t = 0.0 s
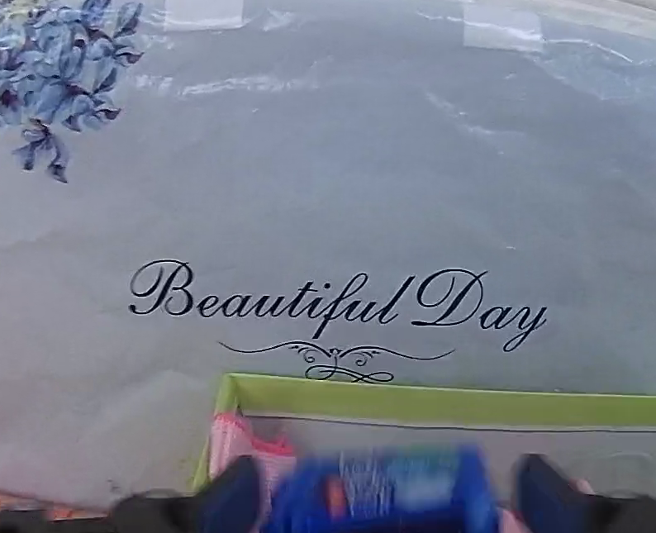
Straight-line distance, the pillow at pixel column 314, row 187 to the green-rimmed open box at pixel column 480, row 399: 4.5 inches.
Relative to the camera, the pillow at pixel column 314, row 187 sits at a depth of 9.0 inches.
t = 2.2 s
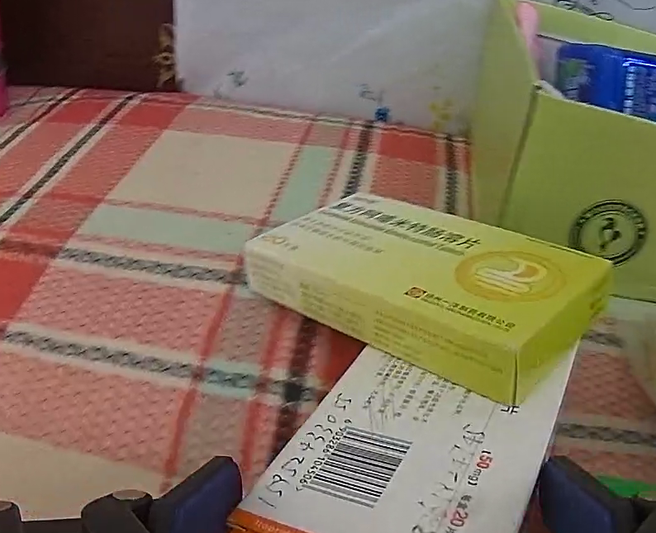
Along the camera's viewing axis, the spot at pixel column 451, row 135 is 14.7 inches out.
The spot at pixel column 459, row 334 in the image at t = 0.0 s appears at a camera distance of 9.8 inches.
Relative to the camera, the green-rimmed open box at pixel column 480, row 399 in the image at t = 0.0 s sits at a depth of 10.1 inches.
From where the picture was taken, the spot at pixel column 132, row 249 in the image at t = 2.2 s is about 10.0 inches away.
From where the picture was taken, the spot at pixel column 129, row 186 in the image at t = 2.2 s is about 11.5 inches away.
